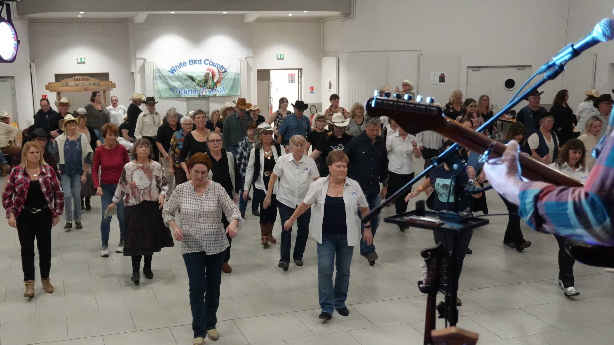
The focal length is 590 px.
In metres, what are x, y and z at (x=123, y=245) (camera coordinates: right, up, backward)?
(-2.05, -0.81, -6.62)

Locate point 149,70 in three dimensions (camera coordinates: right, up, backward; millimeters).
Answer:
(-4123, 2672, -15516)

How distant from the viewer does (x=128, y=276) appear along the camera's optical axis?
21.6ft

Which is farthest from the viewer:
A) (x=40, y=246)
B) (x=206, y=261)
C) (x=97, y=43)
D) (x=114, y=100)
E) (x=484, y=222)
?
(x=97, y=43)

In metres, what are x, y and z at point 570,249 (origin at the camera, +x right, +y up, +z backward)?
(0.66, -0.19, -1.47)

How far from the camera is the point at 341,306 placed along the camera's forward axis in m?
5.57

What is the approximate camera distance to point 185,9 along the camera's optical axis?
14359mm

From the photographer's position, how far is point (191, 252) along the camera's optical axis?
4758 mm

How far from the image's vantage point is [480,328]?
17.3 feet

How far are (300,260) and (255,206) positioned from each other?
232cm

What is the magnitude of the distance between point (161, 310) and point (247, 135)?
4.18 m

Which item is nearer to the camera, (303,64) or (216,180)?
(216,180)

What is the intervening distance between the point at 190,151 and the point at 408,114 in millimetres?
6255

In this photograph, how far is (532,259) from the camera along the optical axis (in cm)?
723

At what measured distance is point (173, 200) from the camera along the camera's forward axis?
195 inches

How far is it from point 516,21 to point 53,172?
12734mm

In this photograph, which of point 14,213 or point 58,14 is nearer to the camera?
point 14,213

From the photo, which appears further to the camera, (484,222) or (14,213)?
(14,213)

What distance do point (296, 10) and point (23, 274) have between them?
34.1 feet

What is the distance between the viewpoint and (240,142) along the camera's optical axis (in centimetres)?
860

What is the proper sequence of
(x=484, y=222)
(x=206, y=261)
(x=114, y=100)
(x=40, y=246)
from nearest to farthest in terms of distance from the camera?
(x=484, y=222) < (x=206, y=261) < (x=40, y=246) < (x=114, y=100)

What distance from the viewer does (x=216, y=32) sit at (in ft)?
52.2

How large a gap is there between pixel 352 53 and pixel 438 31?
2.27m
